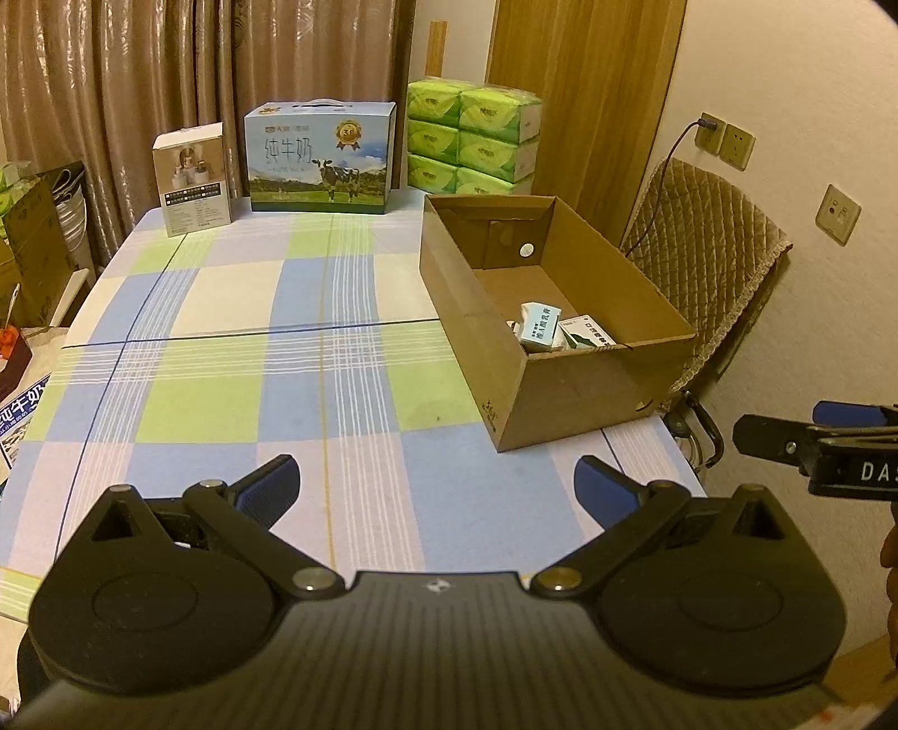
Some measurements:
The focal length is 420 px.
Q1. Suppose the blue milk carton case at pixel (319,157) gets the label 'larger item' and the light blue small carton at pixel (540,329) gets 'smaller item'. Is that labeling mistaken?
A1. no

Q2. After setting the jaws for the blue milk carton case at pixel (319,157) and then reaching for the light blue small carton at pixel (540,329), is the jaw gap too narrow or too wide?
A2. too wide

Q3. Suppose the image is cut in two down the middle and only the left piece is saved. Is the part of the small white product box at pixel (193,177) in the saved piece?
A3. yes

